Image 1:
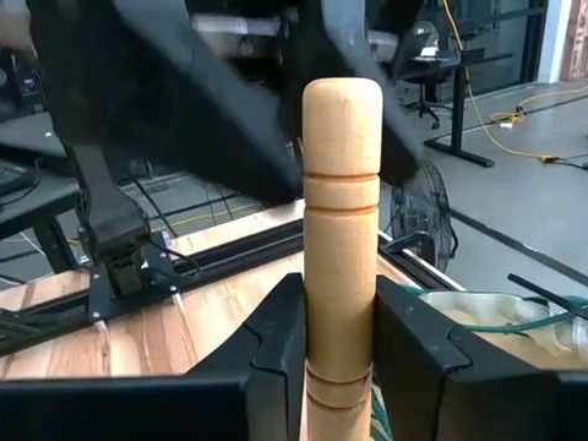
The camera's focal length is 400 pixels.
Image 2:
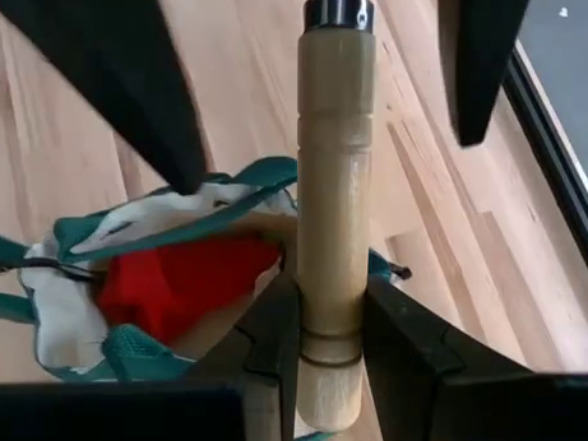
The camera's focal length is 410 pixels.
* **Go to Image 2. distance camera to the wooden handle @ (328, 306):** 0.09 m
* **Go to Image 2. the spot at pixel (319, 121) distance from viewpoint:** 0.09 m
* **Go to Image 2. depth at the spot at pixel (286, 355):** 0.07 m
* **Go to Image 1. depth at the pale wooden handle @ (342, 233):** 0.09 m
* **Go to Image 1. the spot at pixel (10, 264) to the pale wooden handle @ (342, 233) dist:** 2.85 m
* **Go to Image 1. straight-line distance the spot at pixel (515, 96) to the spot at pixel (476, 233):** 3.19 m
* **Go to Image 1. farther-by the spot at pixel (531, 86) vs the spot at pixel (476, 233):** 2.62 m
